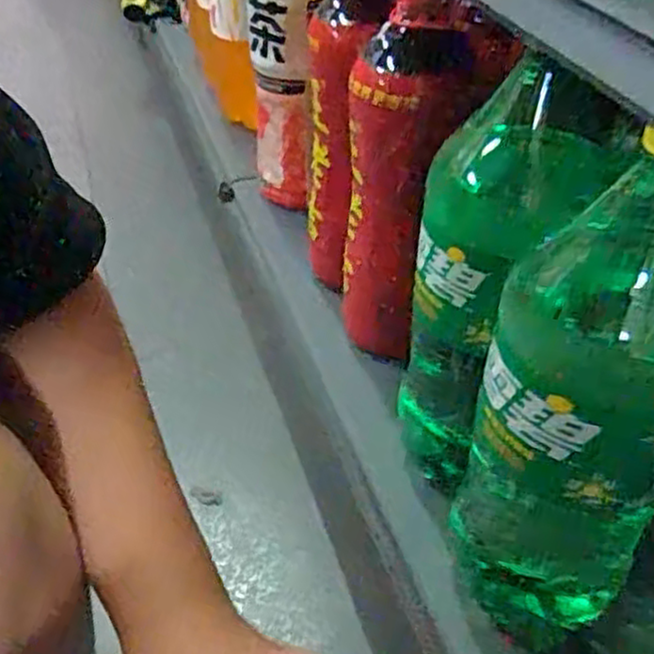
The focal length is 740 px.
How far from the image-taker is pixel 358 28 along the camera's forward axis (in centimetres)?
58.0

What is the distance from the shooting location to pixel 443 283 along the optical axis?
0.437 m

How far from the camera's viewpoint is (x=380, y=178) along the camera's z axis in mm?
566

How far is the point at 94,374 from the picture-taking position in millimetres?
347

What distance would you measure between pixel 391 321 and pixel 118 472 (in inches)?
13.86

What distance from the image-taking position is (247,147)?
984mm

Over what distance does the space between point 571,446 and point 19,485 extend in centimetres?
23.9

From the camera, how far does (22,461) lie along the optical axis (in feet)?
0.898

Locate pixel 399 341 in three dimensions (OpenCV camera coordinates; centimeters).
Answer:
(6.0, 1.2, 63.7)

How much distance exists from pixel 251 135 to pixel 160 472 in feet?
2.394

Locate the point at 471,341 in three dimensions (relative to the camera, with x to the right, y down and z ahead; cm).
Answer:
(8.5, 0.9, 45.0)

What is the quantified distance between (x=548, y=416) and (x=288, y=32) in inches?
19.73

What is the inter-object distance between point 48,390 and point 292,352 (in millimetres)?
400

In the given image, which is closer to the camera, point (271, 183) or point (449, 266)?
point (449, 266)

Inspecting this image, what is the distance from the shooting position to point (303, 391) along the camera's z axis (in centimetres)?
69.2

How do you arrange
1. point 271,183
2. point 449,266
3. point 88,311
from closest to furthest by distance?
point 88,311
point 449,266
point 271,183

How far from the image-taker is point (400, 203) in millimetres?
574

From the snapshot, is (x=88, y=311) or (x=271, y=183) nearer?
(x=88, y=311)

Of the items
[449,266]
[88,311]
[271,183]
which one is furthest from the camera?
[271,183]

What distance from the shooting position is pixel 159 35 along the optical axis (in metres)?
1.332

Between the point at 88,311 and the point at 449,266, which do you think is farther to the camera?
the point at 449,266

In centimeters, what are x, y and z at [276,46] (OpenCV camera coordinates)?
(-5.1, -27.4, 72.2)

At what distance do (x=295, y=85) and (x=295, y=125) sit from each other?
46 mm
